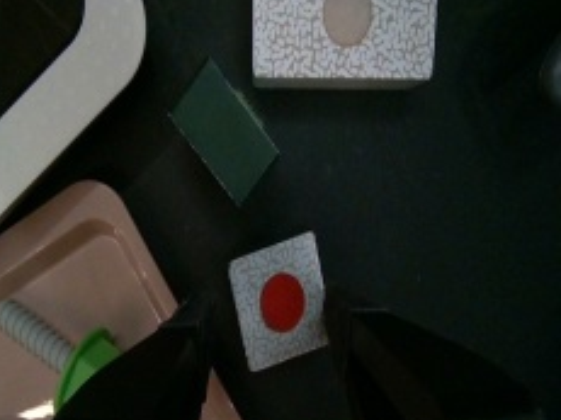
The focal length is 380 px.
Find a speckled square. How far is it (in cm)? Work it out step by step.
Location: (348, 1)
Edges: (253, 19), (435, 19)
Apparent size = 435 - 253 = 182 px
True size ≈ 6.7 cm
Depth = focal length · true size / apparent size = 380 · 6.7 / 182 = 14.0 cm
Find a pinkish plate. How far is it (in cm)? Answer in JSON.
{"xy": [110, 292], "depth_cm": 16.8}
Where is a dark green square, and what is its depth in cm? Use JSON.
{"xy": [227, 129], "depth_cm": 12.7}
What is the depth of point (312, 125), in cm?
16.2
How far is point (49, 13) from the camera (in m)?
0.13
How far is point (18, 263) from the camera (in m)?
0.16
